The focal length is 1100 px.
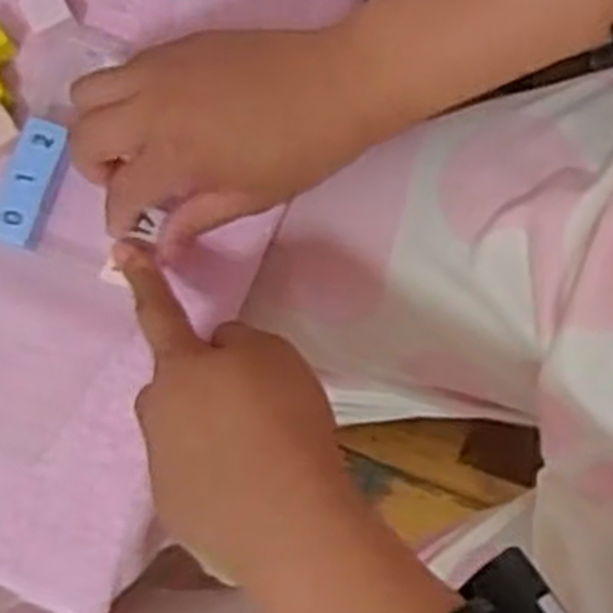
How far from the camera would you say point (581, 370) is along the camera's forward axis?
49.8cm

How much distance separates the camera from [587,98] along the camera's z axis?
0.523 m

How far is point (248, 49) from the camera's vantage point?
0.468 meters

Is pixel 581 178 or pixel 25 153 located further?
pixel 25 153

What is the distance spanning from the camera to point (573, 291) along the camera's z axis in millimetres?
493

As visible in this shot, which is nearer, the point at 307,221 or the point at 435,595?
the point at 435,595

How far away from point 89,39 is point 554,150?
0.245m

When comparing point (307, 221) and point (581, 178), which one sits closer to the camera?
point (581, 178)

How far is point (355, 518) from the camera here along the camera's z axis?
386 mm

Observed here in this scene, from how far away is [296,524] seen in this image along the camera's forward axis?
1.280 ft

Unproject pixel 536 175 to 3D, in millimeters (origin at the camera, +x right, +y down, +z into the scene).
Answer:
(108, -62, 513)

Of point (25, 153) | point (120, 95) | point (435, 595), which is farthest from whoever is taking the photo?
point (25, 153)

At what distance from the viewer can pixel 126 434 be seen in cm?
54.4

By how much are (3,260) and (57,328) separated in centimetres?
4.5

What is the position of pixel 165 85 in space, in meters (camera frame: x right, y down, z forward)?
(-0.060, -0.094, 0.464)

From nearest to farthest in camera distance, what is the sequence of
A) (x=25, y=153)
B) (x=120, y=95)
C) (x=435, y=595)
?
1. (x=435, y=595)
2. (x=120, y=95)
3. (x=25, y=153)

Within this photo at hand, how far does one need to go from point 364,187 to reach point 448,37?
4.80 inches

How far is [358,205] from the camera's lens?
54.6 cm

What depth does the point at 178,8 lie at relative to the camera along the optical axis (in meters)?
0.567

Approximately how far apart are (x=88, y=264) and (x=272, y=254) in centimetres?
9.2

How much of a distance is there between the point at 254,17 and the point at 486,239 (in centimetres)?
17.5

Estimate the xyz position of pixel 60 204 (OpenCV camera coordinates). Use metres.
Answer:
(-0.124, -0.052, 0.557)

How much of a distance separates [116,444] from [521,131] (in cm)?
24.6
